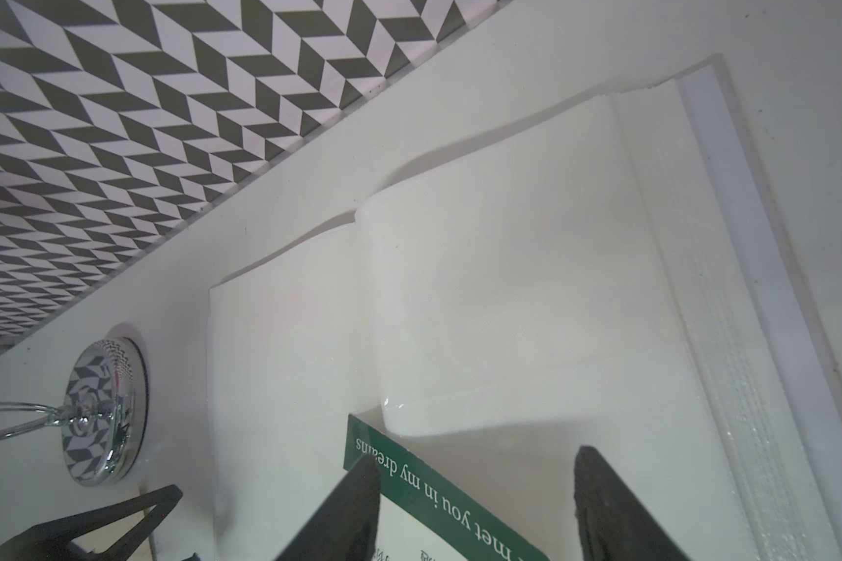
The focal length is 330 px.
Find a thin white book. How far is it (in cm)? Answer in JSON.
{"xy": [525, 308], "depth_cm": 18.3}
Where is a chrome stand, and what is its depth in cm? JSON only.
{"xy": [99, 418], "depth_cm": 35.7}
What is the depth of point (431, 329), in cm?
20.5
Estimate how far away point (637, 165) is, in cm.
17.0
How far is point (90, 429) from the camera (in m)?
0.36
